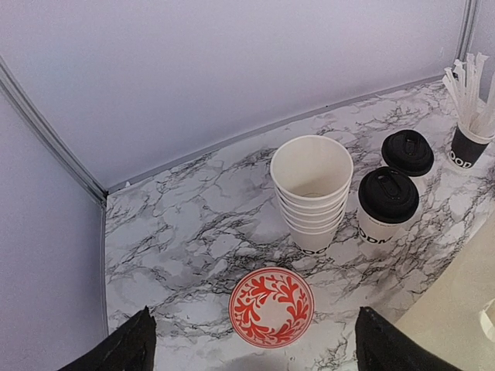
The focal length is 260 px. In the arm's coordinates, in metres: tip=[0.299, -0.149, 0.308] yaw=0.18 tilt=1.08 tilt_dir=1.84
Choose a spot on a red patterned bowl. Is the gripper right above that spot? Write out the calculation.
Red patterned bowl: at (272, 301)
Spot straight below the gripper: (291, 349)
Offset right in the picture ≈ -0.024 m
Offset up in the picture ≈ 0.075 m
Picture right, in the arm's axes = (cos(yaw), sin(yaw)) = (cos(0.18), sin(0.18)) = (0.984, 0.179)
Picture up, in the arm's axes = (-sin(yaw), cos(yaw)) = (-0.179, 0.984)
Move = offset right * picture right + offset up * picture up = -0.024 * (0.984, 0.179) + 0.075 * (-0.179, 0.984) = (-0.037, 0.070) m
Goal = tip + move = (0.299, -0.149) + (-0.037, 0.070) = (0.262, -0.079) m
Distance to move = sqrt((-0.037)^2 + 0.070^2) = 0.079 m
Lined up (within 0.02 m)? 0.079 >= 0.02, so no
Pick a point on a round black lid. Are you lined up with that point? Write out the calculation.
Round black lid: at (389, 197)
Spot straight below the gripper: (291, 349)
Offset right in the picture ≈ 0.149 m
Offset up in the picture ≈ 0.166 m
Picture right, in the arm's axes = (cos(yaw), sin(yaw)) = (cos(0.18), sin(0.18)) = (0.984, 0.179)
Picture up, in the arm's axes = (-sin(yaw), cos(yaw)) = (-0.179, 0.984)
Move = offset right * picture right + offset up * picture up = 0.149 * (0.984, 0.179) + 0.166 * (-0.179, 0.984) = (0.117, 0.190) m
Goal = tip + move = (0.299, -0.149) + (0.117, 0.190) = (0.416, 0.041) m
Distance to move = sqrt(0.117^2 + 0.190^2) = 0.223 m
Lined up (within 0.02 m)? 0.223 >= 0.02, so no
